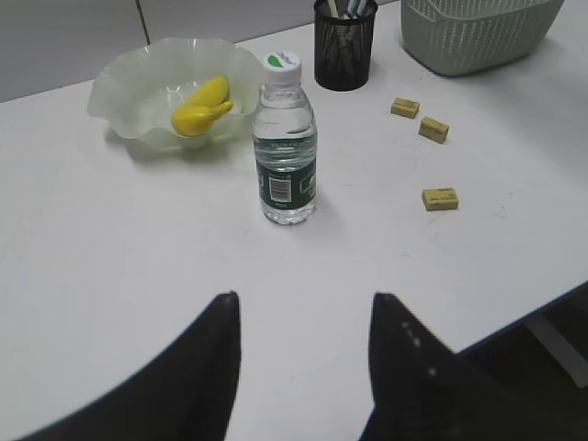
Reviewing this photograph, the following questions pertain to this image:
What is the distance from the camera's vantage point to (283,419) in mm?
338

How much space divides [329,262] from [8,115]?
483mm

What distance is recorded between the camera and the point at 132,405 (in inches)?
2.73

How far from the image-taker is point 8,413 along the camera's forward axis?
13.57 inches

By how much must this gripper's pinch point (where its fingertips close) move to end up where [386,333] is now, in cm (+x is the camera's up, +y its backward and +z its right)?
(0.7, 2.0, 1.7)

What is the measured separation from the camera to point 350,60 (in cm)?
59.7

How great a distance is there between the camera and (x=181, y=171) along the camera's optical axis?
1.720ft

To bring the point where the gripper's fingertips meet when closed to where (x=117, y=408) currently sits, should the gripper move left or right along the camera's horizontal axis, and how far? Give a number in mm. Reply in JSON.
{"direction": "left", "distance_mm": 29}

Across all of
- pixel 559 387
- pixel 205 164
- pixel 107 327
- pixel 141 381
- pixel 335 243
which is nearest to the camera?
pixel 141 381

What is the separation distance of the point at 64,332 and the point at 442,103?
507mm

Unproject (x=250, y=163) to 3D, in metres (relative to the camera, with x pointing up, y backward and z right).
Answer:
(0.047, -0.531, -0.052)

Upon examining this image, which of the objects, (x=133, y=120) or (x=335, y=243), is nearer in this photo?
(x=335, y=243)

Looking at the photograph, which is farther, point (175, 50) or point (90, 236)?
point (175, 50)

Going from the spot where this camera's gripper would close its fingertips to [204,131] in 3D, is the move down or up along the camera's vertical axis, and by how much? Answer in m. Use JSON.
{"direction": "up", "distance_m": 0.112}

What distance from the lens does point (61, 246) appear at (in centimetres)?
45.4

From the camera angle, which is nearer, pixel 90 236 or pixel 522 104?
pixel 90 236

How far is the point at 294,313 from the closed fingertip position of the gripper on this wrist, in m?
0.283

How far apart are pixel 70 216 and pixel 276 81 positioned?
0.278 m

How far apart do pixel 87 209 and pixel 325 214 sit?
0.255 m

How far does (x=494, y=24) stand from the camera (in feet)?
1.889

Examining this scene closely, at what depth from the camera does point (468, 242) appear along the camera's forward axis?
0.446m

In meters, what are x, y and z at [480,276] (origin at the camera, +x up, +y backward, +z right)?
(-0.067, -0.419, 0.171)

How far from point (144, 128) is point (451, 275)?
0.411 meters

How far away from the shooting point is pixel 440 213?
1.548 feet

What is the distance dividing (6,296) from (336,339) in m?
0.301

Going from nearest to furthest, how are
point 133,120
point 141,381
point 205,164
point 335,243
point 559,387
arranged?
point 141,381, point 335,243, point 205,164, point 133,120, point 559,387

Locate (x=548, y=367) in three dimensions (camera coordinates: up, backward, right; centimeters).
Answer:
(-34.6, -96.2, 53.7)
